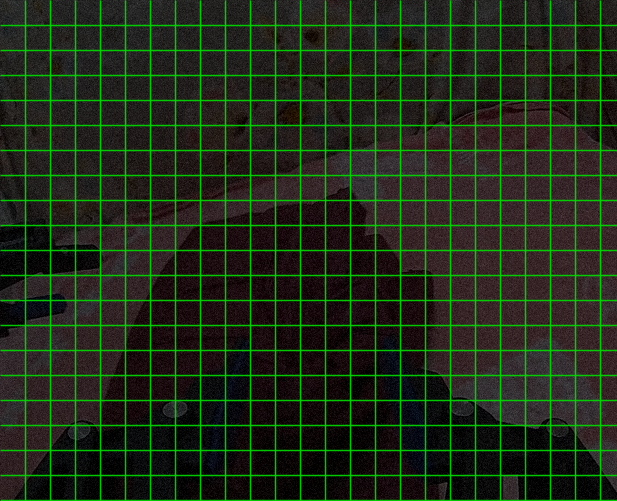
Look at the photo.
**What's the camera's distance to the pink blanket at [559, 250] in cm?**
31.5cm from the camera.

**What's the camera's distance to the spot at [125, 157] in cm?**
The spot at [125, 157] sits about 76.5cm away.

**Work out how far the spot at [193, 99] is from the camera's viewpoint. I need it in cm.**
Roughly 67.2cm.

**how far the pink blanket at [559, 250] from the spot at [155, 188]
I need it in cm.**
89.8cm or so.

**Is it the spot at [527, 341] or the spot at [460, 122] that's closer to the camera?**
I'd say the spot at [527, 341].

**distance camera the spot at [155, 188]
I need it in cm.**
84.0cm from the camera.

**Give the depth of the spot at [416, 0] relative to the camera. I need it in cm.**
About 56.3cm.

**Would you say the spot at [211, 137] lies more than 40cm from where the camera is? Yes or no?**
Yes.

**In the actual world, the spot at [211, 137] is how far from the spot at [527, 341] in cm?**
Roughly 74.2cm.

